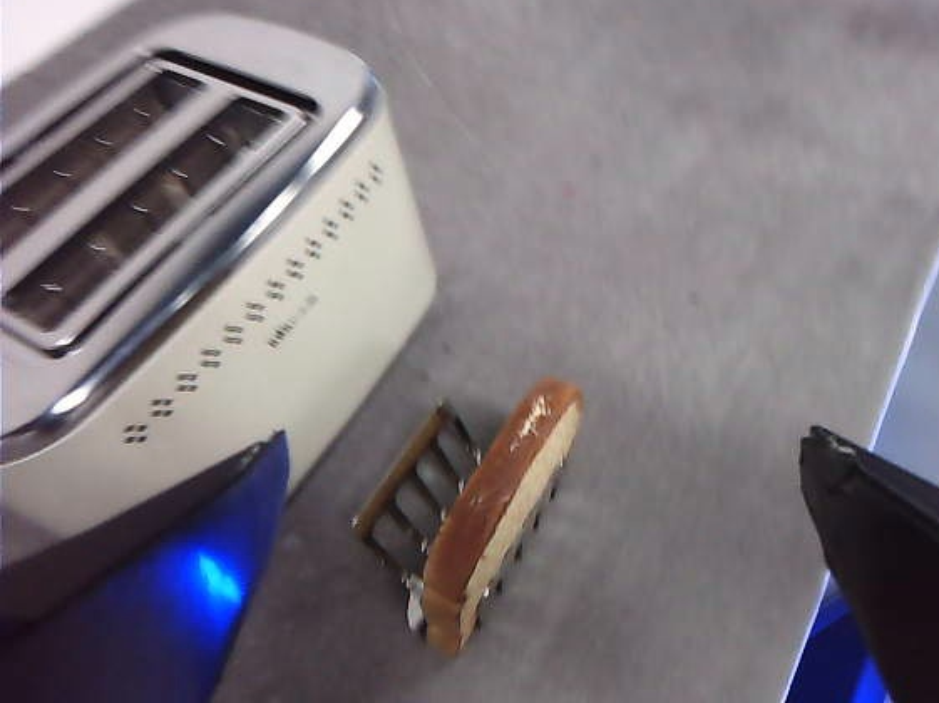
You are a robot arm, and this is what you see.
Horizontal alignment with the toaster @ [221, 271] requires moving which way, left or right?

left

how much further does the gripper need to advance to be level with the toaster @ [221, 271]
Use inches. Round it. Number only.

7

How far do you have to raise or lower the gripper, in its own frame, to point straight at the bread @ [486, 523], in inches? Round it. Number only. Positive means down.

4

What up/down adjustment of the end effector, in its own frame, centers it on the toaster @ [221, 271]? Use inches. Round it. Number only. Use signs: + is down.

1

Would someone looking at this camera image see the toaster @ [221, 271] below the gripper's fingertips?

no

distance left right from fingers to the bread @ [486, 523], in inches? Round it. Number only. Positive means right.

-1

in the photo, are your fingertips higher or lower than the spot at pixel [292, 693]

higher

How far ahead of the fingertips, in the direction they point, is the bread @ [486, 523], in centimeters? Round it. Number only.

11

